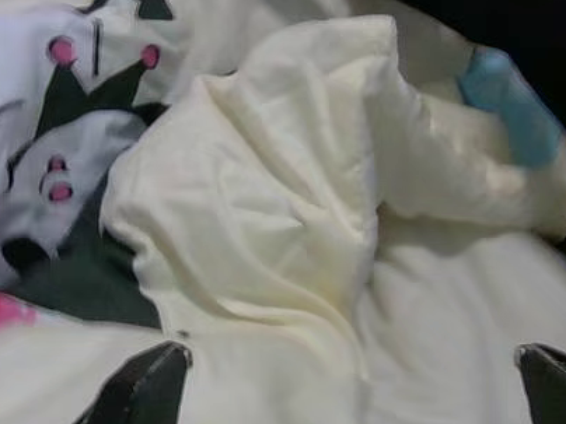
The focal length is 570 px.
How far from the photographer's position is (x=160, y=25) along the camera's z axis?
11.16 inches

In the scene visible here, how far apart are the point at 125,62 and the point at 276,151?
9.0cm

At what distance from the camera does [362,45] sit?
241mm

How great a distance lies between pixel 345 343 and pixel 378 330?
6.7 cm

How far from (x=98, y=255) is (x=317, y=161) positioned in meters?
0.094

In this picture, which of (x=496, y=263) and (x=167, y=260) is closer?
(x=167, y=260)

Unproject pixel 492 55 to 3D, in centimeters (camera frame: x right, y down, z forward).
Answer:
(12.6, -9.3, 34.5)

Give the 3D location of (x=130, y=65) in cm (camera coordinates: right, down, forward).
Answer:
(-7.1, -6.8, 27.8)

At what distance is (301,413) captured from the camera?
0.177 m

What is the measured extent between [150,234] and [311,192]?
0.066m

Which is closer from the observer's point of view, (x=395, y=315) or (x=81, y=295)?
(x=81, y=295)

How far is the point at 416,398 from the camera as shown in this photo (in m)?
0.255

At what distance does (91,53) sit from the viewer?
0.266 m

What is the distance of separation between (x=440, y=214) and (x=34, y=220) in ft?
0.653

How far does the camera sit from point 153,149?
0.241m

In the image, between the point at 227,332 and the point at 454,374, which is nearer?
the point at 227,332

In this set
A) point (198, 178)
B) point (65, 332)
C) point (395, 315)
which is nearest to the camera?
point (65, 332)

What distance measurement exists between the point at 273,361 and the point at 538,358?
10.5 cm

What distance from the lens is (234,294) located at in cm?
21.4

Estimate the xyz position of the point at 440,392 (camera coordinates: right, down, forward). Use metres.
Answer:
(0.075, 0.086, 0.262)

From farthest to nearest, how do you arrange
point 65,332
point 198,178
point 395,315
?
1. point 395,315
2. point 198,178
3. point 65,332

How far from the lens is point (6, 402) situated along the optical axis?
15.0 centimetres

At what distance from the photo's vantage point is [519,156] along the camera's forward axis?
13.80 inches
